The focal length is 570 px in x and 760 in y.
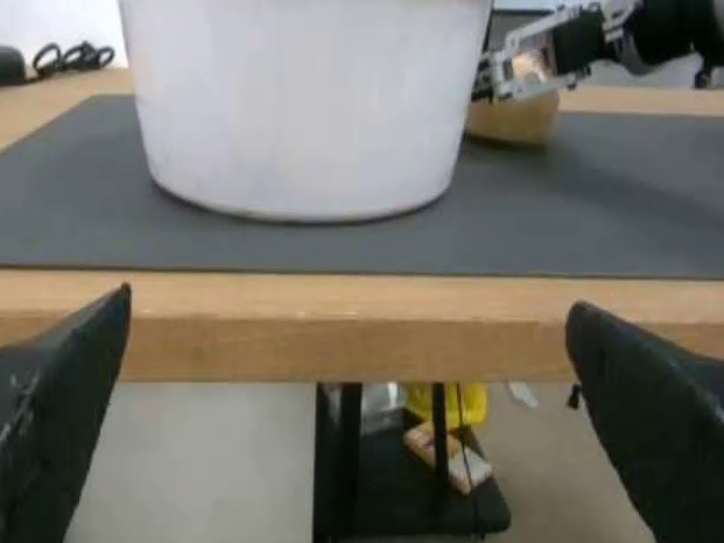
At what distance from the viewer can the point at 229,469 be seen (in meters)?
1.034

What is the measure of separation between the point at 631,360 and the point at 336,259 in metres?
0.191

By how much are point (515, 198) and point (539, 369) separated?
0.473 feet

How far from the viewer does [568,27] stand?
1.427ft

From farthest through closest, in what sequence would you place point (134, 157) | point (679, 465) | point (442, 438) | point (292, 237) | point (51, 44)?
1. point (442, 438)
2. point (51, 44)
3. point (134, 157)
4. point (292, 237)
5. point (679, 465)

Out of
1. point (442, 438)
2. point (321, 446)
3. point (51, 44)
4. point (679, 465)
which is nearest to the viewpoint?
point (679, 465)

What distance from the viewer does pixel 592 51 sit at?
42.8 cm

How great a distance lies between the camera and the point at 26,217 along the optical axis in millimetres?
303

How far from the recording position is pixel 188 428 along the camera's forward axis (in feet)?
3.290

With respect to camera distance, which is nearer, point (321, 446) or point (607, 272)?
point (607, 272)

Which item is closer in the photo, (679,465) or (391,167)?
(679,465)

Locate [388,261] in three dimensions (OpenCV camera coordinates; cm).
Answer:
(1.3, -0.3, 29.2)

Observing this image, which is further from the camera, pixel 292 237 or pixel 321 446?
pixel 321 446

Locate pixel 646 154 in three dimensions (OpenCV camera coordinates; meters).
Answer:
(0.244, -0.075, 0.519)

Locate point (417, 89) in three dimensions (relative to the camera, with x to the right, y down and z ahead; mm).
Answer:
(29, -72, 308)

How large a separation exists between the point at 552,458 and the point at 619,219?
131.2cm

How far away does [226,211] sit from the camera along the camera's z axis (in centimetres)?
31.0

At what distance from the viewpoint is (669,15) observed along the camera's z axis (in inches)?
15.47

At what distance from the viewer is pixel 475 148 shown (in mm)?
485

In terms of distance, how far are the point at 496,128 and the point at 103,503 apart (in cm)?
90.9

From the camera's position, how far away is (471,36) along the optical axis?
32.0 cm

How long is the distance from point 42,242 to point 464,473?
1163 mm

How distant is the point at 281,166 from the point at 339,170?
0.032 metres
